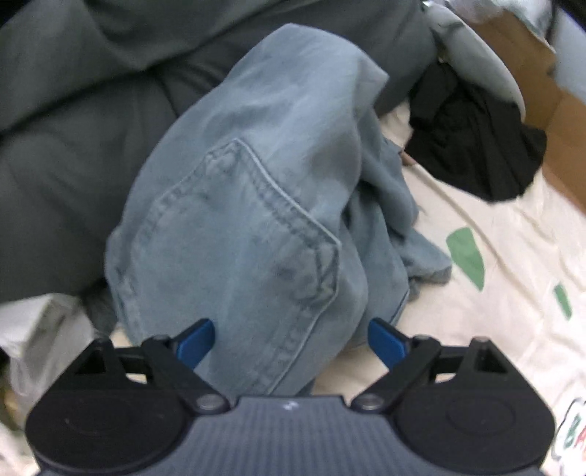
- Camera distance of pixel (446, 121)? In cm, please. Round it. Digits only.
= 30
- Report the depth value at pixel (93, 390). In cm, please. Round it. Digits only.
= 5
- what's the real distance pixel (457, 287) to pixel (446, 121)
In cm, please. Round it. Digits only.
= 23
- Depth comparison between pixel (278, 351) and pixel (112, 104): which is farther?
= pixel (112, 104)
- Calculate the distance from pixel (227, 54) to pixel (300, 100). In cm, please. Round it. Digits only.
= 13
